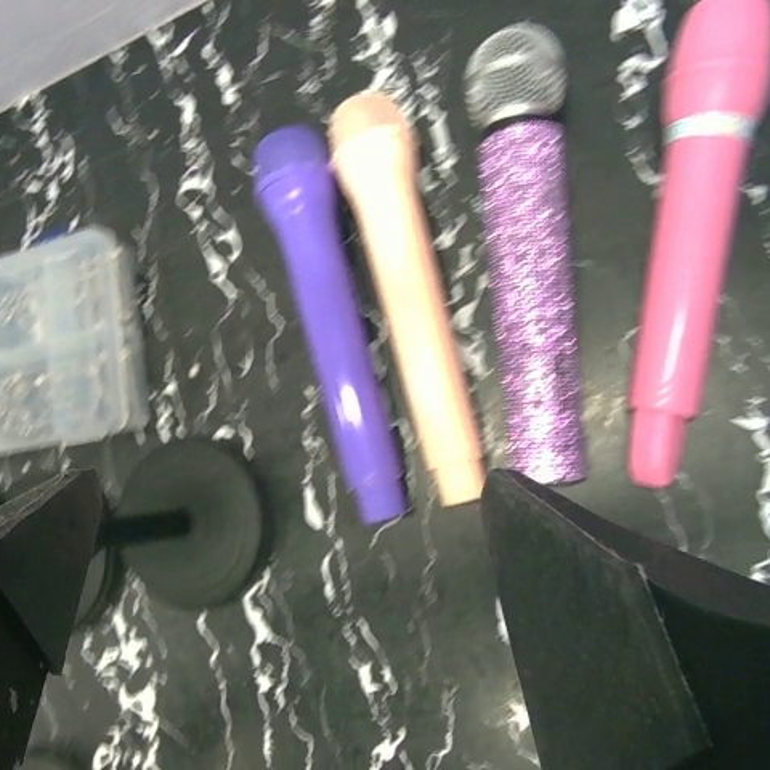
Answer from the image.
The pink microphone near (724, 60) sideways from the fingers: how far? I'd say 20.3 centimetres right.
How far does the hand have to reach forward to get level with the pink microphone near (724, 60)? 24.0 centimetres ahead.
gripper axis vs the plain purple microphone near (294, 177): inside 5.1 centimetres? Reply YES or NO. NO
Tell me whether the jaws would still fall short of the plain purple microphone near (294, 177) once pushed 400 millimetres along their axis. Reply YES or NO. NO
